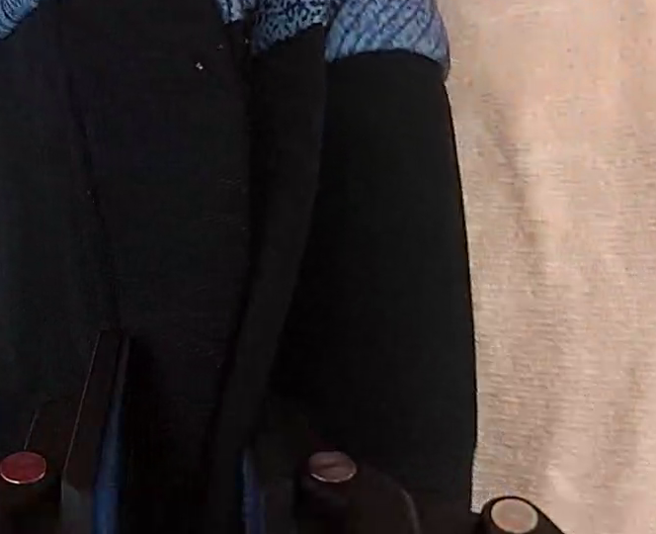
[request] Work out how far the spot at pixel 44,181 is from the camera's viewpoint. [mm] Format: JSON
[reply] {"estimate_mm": 129}
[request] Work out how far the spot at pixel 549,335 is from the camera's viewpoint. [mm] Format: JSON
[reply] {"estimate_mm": 138}
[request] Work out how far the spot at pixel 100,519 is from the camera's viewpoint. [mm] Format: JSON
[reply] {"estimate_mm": 74}
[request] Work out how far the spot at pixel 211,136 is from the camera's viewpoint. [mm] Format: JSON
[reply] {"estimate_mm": 113}
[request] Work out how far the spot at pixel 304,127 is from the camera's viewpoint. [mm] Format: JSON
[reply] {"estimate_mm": 115}
